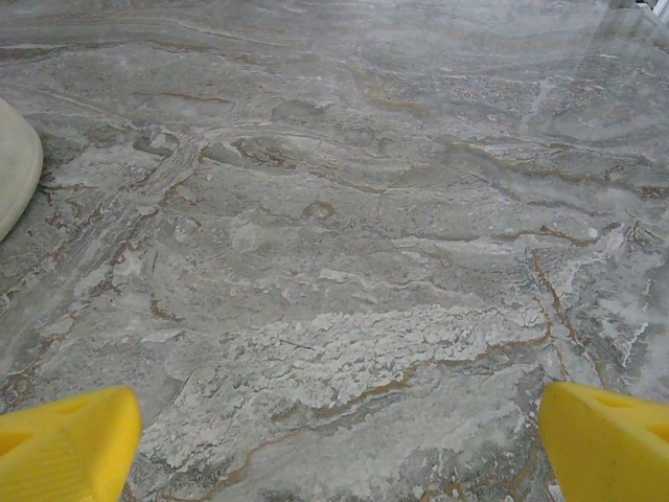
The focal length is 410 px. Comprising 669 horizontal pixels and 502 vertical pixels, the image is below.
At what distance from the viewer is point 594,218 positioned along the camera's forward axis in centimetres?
18.7

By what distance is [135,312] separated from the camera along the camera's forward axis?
16.5cm

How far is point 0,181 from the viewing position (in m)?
0.19

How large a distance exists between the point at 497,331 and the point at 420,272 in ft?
0.12

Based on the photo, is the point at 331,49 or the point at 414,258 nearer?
the point at 414,258

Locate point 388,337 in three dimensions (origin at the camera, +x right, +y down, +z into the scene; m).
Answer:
(0.020, 0.033, 0.156)

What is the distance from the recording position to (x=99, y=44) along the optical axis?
0.29 metres

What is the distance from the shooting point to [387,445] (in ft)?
0.44

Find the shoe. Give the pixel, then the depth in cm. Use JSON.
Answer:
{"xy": [13, 167], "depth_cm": 19.4}

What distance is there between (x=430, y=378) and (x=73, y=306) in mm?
145

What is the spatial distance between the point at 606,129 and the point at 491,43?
0.333 feet

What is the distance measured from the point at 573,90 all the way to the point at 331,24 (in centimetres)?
17.0

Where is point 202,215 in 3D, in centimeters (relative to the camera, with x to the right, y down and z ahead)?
(-6.3, -1.7, 19.3)

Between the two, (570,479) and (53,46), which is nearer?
(570,479)

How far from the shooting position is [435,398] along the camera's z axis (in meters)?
0.14

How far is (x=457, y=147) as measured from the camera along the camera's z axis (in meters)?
0.22

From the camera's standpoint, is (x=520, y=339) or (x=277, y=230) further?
(x=277, y=230)

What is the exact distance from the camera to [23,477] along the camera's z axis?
0.06m
